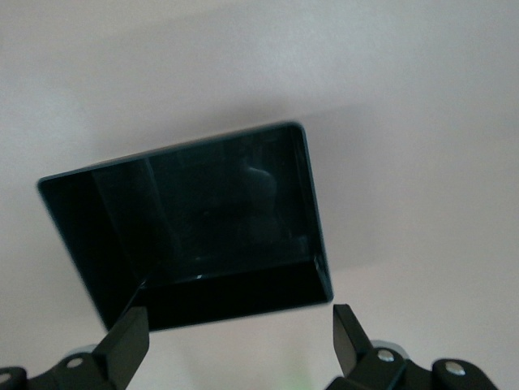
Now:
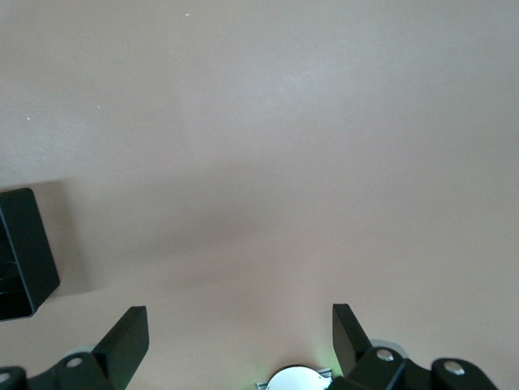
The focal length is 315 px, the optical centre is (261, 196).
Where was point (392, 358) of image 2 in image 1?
on the gripper
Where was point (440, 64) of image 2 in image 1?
[457, 51]
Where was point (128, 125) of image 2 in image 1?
[20, 141]
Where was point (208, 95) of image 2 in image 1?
[118, 100]
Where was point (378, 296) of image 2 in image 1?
hidden
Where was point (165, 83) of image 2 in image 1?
[58, 84]
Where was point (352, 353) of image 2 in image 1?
on the gripper
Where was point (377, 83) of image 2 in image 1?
[359, 80]
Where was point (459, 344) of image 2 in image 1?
out of view
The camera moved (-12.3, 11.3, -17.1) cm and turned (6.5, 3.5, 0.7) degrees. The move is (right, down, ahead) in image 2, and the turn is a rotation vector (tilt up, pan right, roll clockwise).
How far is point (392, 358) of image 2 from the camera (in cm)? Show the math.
Match in image 1: it moves with the camera, so can't triangulate
Depth by eye ≈ 10.1 cm
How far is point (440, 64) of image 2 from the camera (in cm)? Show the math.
Match in image 1: (457, 51)
Lens distortion: small
Without the rotation = (457, 51) rotated by (-6.5, -3.5, -0.7) degrees = (422, 94)
Parallax in y = 94 - 64 = 30 px
Pixels from centre = 94 - 196 = -102 px
Depth = (focal length × move down - pixels from centre × move ahead) / parallax = (315 × 11.3 - (-102) × (-17.1)) / 30 = (3559.5 - 1744.2) / 30 = 1815.3 / 30 = 60.5 cm
